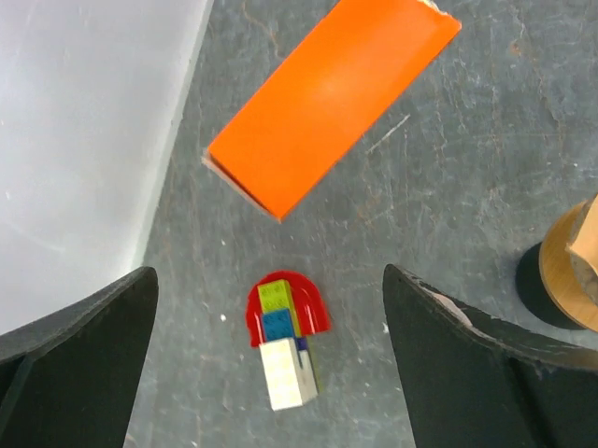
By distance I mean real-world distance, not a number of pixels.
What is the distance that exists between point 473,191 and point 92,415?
0.446m

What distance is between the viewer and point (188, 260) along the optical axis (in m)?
0.550

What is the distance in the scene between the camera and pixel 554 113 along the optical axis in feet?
1.482

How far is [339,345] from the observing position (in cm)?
46.5

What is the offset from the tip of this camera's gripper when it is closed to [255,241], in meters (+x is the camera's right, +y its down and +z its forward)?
(-0.046, 0.003, 0.377)

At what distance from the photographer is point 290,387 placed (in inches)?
15.53

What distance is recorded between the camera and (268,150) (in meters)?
0.203

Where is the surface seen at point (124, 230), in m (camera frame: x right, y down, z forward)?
(-0.252, 0.009, 0.568)

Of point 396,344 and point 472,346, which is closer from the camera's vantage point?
point 472,346

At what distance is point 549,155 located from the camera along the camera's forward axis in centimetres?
44.4

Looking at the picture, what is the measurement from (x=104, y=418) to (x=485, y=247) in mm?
425

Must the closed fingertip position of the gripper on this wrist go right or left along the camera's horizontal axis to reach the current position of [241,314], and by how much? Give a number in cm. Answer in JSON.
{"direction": "left", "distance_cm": 6.2}

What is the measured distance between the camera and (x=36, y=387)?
0.231 ft

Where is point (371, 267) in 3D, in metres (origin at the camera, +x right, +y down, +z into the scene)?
(0.083, 0.050, 0.474)

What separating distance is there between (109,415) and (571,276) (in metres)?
0.302

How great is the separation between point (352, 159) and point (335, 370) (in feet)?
0.830

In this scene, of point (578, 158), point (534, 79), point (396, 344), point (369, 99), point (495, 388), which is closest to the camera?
point (495, 388)

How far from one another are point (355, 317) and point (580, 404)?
42.0cm

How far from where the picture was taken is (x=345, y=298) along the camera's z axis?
475mm

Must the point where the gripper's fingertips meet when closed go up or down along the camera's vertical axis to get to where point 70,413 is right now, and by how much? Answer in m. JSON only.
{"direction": "down", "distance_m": 0.021}

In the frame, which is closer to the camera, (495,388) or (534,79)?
(495,388)

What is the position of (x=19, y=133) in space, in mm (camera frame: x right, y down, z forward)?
(-299, -97, 410)

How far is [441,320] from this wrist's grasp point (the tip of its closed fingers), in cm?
6.8

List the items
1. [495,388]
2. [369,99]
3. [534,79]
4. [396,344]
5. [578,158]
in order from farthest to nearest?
[534,79] → [578,158] → [369,99] → [396,344] → [495,388]

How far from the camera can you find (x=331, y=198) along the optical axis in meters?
0.507

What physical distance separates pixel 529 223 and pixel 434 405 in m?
0.393

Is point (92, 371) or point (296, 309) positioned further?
point (296, 309)
